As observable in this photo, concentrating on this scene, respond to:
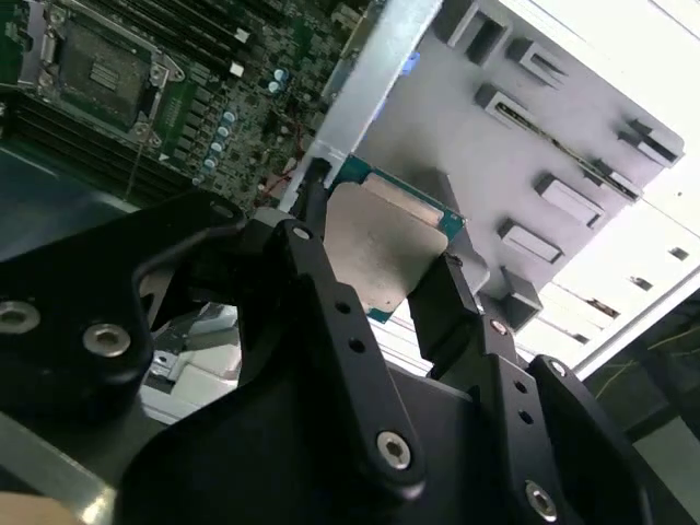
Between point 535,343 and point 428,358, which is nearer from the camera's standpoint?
point 428,358

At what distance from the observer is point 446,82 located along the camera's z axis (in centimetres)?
31.5

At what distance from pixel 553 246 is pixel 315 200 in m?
0.302

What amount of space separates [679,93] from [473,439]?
0.358 meters

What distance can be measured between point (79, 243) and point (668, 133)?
38.1 centimetres

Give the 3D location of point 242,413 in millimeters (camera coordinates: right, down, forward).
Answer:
(-16, 23, 65)

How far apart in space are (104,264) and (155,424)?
0.029 metres

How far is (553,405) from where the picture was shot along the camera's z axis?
0.103m

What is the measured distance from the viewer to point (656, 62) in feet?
0.998

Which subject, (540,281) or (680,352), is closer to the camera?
(540,281)

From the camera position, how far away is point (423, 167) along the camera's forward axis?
1.147 feet

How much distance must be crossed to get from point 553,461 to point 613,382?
181.3 centimetres

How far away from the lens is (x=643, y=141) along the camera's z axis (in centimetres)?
30.6

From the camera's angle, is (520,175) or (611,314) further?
(611,314)

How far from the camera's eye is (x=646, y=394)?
1605 millimetres

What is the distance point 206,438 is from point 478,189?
1.095 feet

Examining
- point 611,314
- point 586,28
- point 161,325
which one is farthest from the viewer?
point 611,314

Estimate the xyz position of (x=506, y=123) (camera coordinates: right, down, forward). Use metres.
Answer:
(0.120, -0.104, 0.326)

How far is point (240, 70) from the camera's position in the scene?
28.9 centimetres

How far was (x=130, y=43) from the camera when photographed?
0.982 ft

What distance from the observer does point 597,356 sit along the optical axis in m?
0.454

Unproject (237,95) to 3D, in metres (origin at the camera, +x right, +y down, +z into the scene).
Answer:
(-0.081, -0.121, 0.316)

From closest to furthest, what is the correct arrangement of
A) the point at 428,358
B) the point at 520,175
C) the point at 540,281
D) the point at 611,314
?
1. the point at 428,358
2. the point at 520,175
3. the point at 540,281
4. the point at 611,314
